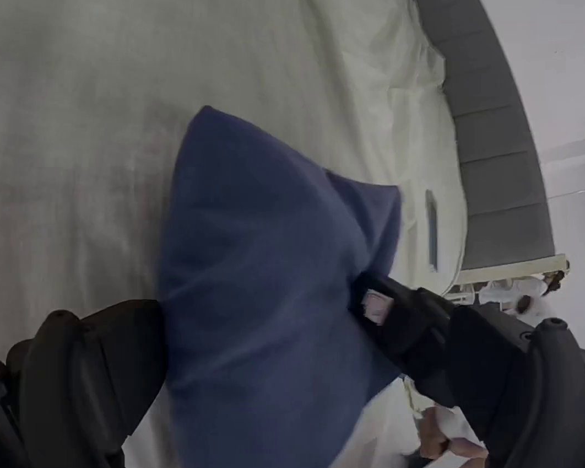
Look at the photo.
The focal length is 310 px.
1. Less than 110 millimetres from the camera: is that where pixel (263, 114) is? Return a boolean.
false
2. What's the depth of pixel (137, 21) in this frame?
105 millimetres
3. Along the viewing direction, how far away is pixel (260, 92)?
176 millimetres
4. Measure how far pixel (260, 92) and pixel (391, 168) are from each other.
261 millimetres
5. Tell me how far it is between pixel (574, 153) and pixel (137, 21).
4650 millimetres
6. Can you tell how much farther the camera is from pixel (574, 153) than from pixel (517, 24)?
1693 millimetres
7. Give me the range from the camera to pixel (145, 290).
114 millimetres
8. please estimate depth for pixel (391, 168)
390 millimetres
